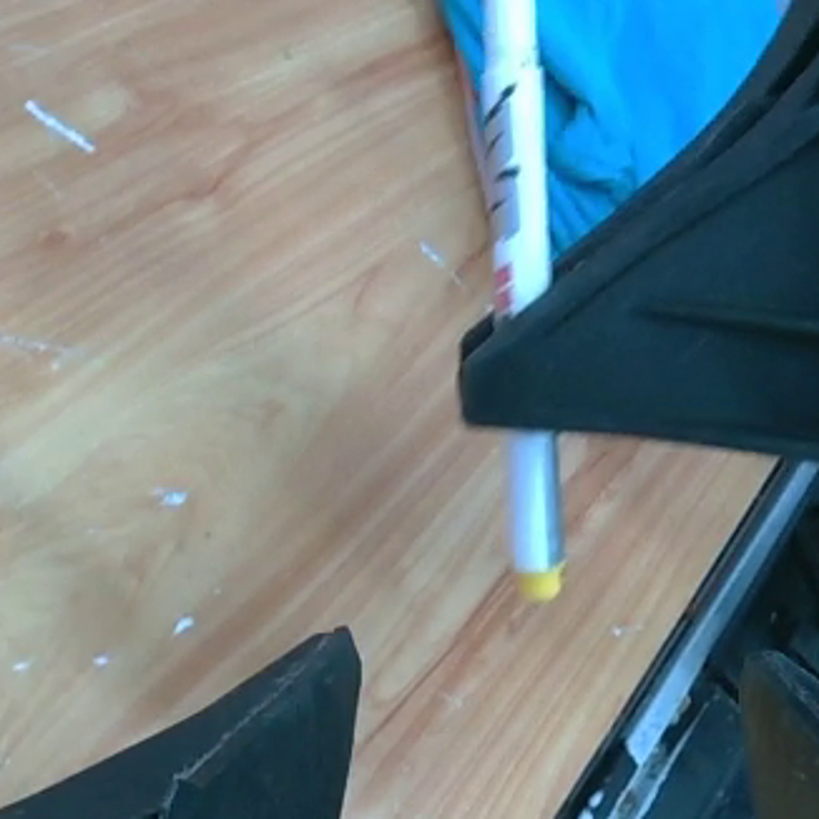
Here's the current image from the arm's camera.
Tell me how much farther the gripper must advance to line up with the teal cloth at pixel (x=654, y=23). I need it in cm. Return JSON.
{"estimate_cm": 43.7}

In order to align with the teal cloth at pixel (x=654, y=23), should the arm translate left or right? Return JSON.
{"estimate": "right"}

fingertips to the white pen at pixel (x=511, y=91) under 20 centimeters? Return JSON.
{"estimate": true}

